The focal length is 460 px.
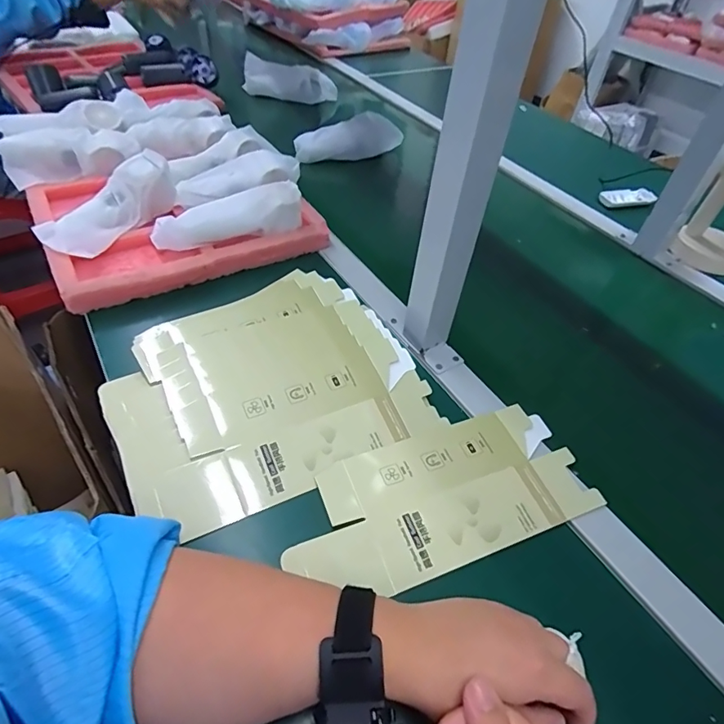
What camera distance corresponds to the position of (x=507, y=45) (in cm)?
31.2

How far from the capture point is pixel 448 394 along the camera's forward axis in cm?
48.1

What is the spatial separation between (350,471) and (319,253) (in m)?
0.35

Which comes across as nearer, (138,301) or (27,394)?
(138,301)

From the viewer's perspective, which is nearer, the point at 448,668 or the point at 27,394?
the point at 448,668

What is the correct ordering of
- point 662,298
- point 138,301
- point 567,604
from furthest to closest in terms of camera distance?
1. point 662,298
2. point 138,301
3. point 567,604

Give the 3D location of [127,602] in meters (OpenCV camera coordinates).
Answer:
(-0.131, 0.134, 0.255)

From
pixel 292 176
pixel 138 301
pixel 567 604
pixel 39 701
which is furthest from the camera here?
pixel 292 176

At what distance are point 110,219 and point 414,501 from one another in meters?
0.50

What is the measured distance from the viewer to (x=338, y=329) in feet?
1.63

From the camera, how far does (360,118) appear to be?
0.83m

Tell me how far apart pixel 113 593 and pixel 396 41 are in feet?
5.18

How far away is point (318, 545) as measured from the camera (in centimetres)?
36.1

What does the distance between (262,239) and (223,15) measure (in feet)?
5.17

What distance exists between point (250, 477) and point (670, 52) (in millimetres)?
2715

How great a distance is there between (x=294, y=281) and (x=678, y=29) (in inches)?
99.30

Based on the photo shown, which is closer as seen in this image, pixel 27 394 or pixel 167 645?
pixel 167 645

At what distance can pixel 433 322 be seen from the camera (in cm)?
49.4

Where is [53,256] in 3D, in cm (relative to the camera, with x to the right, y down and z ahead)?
(-35.5, -12.1, 52.8)

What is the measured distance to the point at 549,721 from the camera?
0.28m

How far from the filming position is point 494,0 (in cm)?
29.3

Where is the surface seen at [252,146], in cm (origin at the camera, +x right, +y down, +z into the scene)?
(-16.1, -31.8, 67.6)

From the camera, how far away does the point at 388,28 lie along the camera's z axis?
4.436ft
